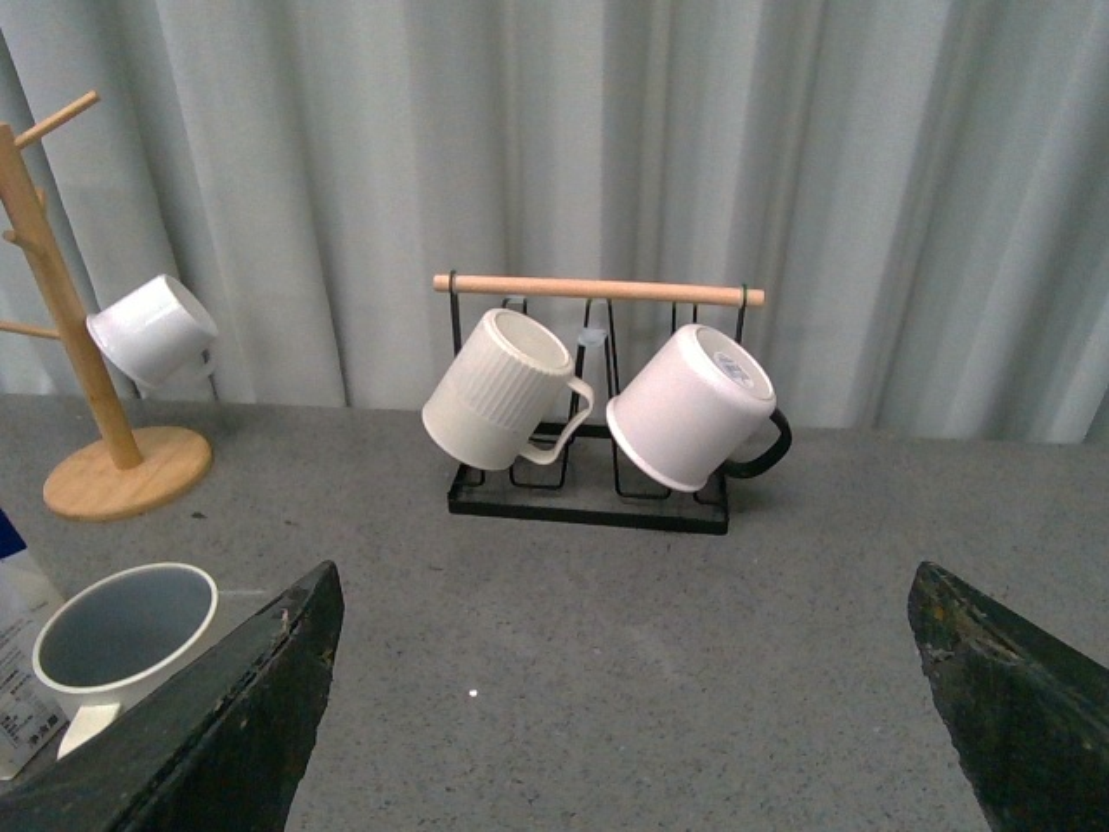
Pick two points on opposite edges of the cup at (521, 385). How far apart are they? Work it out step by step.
True size ≈ 11.3 cm
Edges: (470, 463), (554, 336)
Size in pixels = √((554 - 470)² + (463 - 336)²) = 152 px
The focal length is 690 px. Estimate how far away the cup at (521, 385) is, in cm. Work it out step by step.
Distance from the camera = focal length × true size / size in pixels = 690 × 11.3 / 152 = 51.3 cm
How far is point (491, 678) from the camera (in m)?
0.42
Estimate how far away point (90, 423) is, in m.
0.69
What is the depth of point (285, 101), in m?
0.56
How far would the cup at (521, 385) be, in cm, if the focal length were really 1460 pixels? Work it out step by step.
Distance from the camera = focal length × true size / size in pixels = 1460 × 11.3 / 152 = 108.5 cm
